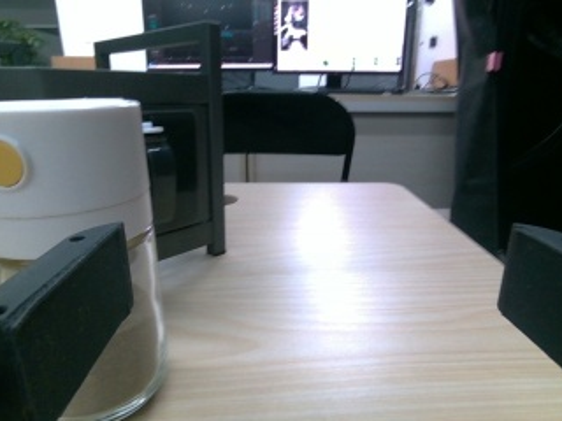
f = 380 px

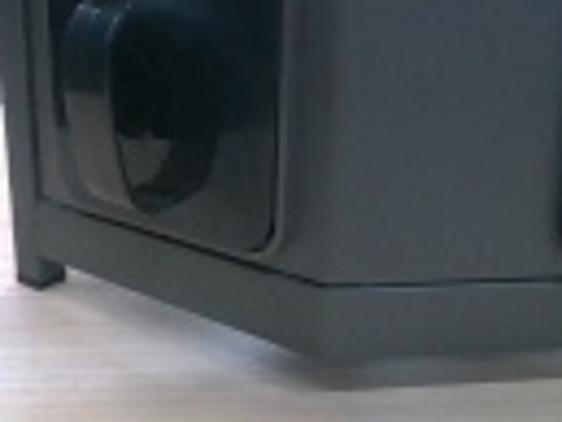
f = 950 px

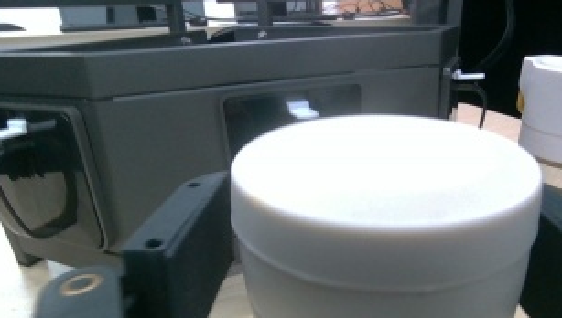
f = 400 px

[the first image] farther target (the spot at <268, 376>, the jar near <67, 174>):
the spot at <268, 376>
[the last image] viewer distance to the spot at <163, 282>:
2.8 inches
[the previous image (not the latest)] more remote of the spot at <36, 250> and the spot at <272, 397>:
the spot at <36, 250>
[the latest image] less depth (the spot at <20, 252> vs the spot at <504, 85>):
the spot at <20, 252>
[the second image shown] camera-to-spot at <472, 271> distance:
9.6 inches
